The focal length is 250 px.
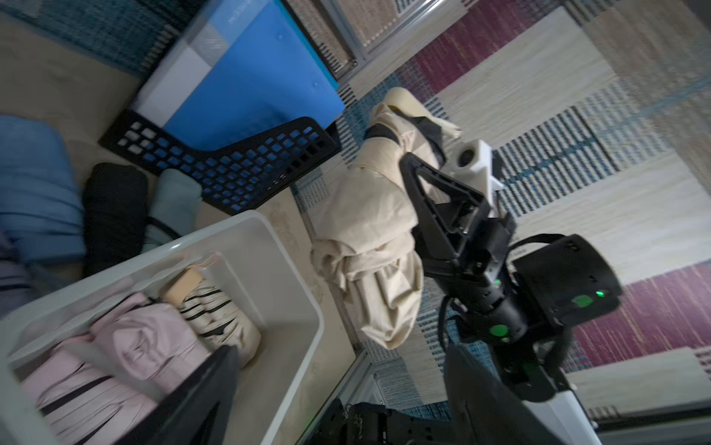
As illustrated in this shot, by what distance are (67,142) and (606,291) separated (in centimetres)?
62.7

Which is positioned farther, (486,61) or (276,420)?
(486,61)

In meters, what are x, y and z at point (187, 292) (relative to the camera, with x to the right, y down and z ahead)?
(-0.219, 0.100, 0.349)

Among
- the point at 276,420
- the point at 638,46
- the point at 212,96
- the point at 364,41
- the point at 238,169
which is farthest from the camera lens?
the point at 364,41

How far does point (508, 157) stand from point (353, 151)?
0.41 m

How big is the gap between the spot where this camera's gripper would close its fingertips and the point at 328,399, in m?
0.54

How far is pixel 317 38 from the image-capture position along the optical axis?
2.097 ft

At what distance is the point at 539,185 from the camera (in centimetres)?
56.3

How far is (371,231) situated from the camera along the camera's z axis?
6.00 inches

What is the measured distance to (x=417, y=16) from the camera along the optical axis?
672 millimetres

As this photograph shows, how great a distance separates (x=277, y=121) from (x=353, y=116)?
15.27 inches

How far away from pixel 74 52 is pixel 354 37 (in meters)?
0.56

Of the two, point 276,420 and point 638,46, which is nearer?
point 276,420

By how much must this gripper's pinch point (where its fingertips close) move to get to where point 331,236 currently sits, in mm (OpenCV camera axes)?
(-8, -39, 59)

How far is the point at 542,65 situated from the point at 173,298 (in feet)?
2.71

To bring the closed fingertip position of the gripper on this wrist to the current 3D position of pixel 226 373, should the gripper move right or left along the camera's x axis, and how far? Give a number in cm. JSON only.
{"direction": "left", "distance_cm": 3.7}

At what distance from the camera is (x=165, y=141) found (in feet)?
1.27

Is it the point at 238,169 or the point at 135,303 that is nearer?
the point at 135,303

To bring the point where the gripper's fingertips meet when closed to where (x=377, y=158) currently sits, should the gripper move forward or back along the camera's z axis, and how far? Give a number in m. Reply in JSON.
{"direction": "forward", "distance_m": 0.090}

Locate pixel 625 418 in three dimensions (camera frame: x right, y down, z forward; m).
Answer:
(0.573, 0.384, 0.506)

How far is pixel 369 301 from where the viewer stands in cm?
15.0

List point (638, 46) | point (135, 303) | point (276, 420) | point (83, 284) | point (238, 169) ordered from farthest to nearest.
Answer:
point (638, 46), point (238, 169), point (135, 303), point (276, 420), point (83, 284)

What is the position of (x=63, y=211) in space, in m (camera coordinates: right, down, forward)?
(-0.316, -0.004, 0.279)

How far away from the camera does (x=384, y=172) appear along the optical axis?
178mm

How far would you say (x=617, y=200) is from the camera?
50.4 centimetres

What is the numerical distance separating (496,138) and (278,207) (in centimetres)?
58.0

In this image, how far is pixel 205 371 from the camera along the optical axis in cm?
7.2
